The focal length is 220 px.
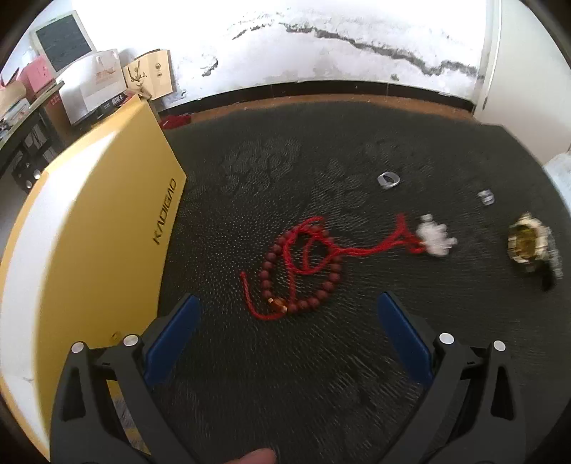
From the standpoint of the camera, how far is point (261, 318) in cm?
14.2

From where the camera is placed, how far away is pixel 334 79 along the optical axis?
1141 millimetres

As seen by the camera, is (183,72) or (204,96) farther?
(204,96)

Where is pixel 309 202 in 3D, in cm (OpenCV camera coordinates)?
(2.1, -2.6, 19.3)

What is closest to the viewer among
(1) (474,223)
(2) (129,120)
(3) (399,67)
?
(2) (129,120)

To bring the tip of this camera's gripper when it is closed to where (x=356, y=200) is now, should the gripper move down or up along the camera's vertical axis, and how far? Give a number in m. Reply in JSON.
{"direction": "up", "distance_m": 0.063}

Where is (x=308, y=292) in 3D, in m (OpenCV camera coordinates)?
(0.016, 0.043, 0.149)

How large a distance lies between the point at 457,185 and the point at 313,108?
0.226 meters

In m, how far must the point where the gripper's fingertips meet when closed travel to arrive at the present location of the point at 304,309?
0.025

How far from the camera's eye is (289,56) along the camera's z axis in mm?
1024

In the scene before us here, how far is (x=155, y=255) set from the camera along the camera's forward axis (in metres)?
0.159

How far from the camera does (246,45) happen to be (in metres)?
0.949

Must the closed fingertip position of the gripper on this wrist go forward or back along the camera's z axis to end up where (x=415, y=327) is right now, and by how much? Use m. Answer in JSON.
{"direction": "back", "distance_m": 0.059}

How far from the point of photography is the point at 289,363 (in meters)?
0.124

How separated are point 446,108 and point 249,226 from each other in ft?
5.821

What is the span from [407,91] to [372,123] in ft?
4.584

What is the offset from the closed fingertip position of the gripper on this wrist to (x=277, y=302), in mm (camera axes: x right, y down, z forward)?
(-6, 13, 11)

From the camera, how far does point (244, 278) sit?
0.159 m

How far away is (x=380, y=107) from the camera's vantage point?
282mm

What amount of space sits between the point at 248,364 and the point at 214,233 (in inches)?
4.42

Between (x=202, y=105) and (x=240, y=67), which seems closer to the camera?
(x=240, y=67)

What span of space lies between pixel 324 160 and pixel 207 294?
172 millimetres

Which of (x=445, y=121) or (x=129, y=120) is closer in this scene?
(x=129, y=120)

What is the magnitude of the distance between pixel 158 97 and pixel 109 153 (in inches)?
55.82

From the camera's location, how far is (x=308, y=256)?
16.5 centimetres

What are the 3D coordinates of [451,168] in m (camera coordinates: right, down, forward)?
(0.198, -0.075, 0.199)

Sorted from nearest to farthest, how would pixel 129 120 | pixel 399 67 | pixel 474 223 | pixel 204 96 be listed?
pixel 129 120 → pixel 474 223 → pixel 399 67 → pixel 204 96
